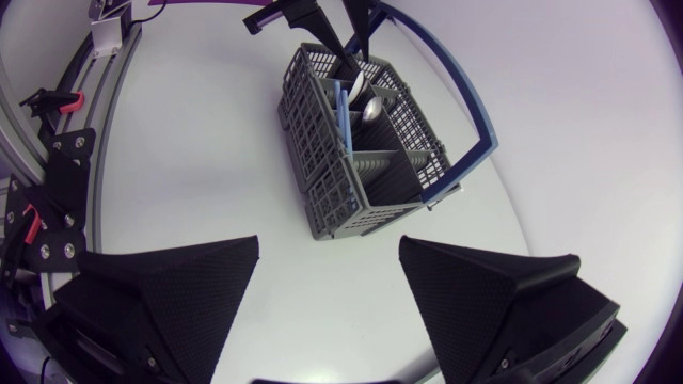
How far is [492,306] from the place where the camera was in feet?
0.140

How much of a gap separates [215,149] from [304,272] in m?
0.185

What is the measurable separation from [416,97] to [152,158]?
0.584m

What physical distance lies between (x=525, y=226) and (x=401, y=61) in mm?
636

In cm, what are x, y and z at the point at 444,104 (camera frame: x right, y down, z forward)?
(33.7, -22.7, 64.6)

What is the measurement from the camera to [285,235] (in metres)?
0.270

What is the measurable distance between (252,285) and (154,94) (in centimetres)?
29.9

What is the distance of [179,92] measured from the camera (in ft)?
0.956

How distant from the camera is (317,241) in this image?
284mm

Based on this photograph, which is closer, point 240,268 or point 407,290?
point 240,268

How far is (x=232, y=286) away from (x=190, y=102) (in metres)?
0.309

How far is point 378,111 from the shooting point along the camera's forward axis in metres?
0.253

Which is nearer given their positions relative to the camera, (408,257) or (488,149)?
(408,257)

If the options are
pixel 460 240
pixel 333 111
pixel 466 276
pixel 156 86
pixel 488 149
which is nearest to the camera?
pixel 466 276

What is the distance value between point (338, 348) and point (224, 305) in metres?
0.220

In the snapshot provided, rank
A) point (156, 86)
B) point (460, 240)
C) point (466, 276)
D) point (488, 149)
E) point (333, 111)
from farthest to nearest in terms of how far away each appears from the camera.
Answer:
point (460, 240) → point (156, 86) → point (333, 111) → point (488, 149) → point (466, 276)

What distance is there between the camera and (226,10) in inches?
17.29

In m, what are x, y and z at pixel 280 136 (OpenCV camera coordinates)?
(-0.073, -0.062, 0.333)

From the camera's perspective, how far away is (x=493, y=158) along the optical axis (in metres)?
0.636

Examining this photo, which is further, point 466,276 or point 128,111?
point 128,111

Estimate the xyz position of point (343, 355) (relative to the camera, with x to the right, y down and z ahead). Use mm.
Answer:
(13, 202, 225)

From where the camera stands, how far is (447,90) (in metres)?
0.721

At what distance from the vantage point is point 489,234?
452 mm
